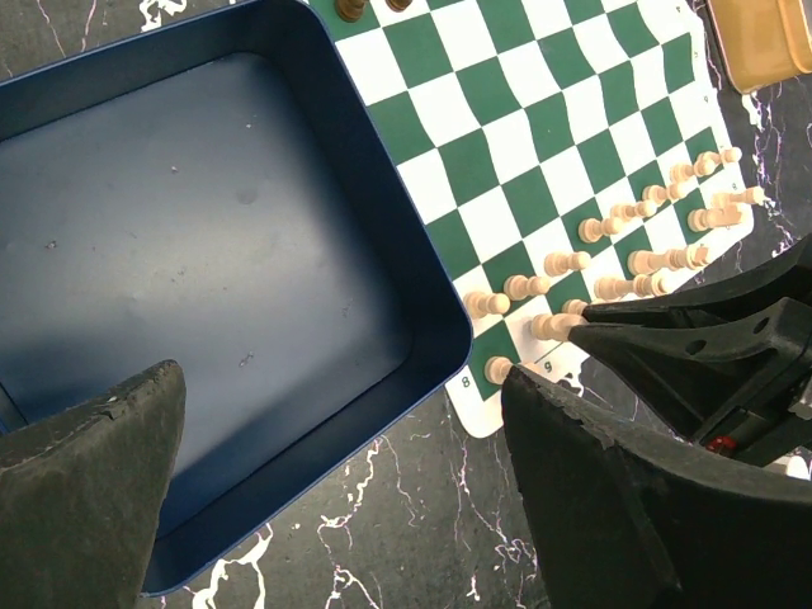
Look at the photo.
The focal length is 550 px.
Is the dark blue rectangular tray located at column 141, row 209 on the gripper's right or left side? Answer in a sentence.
The dark blue rectangular tray is positioned to the gripper's left.
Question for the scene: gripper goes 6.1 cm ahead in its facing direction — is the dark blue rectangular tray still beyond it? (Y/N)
Y
